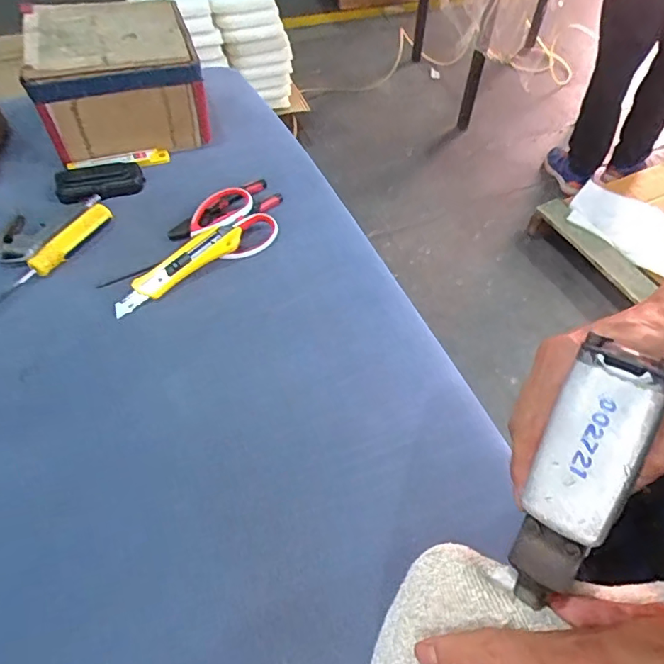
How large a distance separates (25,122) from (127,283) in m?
0.393

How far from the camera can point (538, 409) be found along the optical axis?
0.897 feet

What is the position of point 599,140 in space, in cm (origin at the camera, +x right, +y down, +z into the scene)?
(92.2, -66.0, 172.1)

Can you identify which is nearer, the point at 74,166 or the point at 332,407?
the point at 332,407

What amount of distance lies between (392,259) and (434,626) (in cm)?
148.8

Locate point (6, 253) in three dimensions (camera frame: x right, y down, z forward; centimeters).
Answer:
(-39.0, -9.5, 61.9)

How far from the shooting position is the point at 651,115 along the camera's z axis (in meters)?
1.678

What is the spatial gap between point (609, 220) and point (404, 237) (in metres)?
0.653

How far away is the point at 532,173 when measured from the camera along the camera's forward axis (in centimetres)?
209.3

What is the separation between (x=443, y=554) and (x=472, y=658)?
48mm

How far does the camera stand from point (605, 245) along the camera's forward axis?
1561 millimetres

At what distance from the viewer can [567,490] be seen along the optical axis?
0.769 ft

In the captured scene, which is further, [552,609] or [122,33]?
[122,33]

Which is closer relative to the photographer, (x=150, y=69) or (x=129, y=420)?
(x=129, y=420)

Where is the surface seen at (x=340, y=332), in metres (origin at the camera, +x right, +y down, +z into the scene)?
(0.010, 0.000, 0.578)

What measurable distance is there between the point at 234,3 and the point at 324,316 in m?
1.628

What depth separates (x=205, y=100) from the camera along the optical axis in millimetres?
738

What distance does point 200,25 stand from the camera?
169.9 centimetres

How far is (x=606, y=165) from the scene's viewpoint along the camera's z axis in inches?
71.63

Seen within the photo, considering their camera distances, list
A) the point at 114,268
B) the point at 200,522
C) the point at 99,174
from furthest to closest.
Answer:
the point at 99,174, the point at 114,268, the point at 200,522

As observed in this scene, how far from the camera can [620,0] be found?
4.685 ft

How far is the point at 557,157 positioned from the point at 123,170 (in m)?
1.720

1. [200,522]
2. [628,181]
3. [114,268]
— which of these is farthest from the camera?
[628,181]
